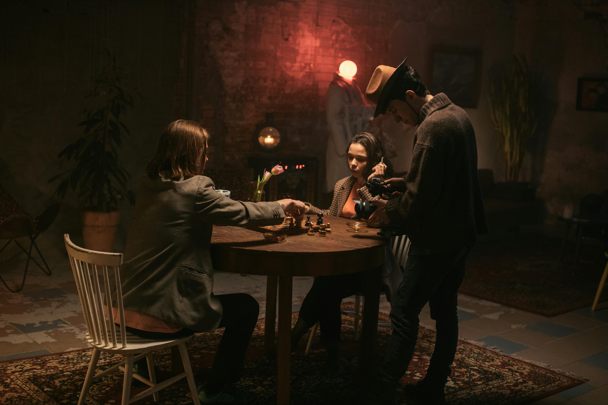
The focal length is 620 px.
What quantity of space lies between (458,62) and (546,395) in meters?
5.57

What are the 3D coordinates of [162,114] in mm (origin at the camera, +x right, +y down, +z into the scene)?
(-1336, -828, 5816)

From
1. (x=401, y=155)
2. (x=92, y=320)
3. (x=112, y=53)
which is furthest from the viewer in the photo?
(x=401, y=155)

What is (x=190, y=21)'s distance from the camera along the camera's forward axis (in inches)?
222

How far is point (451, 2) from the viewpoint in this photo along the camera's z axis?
767 centimetres

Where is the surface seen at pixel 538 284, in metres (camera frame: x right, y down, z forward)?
(2.09, 0.73, 5.50)

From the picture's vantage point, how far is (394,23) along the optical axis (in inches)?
280

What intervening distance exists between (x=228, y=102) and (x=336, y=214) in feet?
8.56

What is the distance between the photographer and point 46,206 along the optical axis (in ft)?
18.1

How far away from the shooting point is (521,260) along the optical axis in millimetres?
6441

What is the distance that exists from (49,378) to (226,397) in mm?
964

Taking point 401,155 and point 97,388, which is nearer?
point 97,388

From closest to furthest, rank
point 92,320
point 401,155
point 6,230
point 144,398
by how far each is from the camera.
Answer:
point 92,320 < point 144,398 < point 6,230 < point 401,155

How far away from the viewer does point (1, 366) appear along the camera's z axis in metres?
3.19

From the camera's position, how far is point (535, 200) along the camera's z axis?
27.3 feet

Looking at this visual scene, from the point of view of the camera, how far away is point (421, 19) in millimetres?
7379

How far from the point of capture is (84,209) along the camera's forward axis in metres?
5.26

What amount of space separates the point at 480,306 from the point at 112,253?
3376 millimetres

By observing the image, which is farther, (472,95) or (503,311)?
(472,95)

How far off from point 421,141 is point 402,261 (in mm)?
1216

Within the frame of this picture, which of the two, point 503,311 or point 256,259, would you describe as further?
point 503,311

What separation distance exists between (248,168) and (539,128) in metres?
5.11

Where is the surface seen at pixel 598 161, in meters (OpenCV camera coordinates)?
(3.82, -0.53, 8.00)
